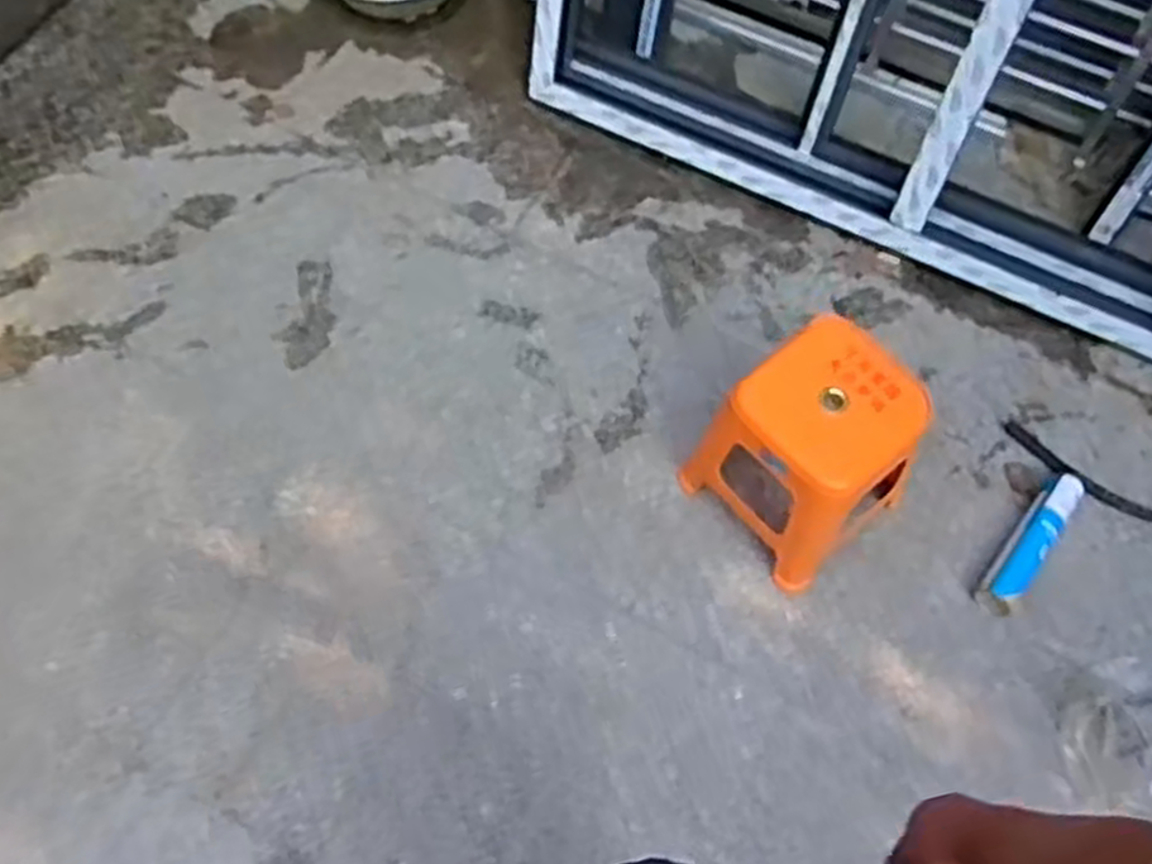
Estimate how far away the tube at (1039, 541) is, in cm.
174.5
